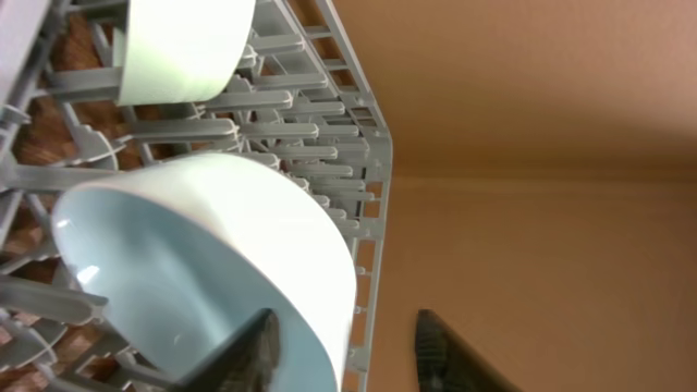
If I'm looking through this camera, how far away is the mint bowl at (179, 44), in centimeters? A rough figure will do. 14
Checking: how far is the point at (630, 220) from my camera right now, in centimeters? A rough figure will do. 62
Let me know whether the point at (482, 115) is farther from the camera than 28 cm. Yes.
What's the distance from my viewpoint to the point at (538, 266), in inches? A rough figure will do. 26
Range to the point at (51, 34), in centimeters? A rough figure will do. 18
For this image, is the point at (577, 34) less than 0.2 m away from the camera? No.
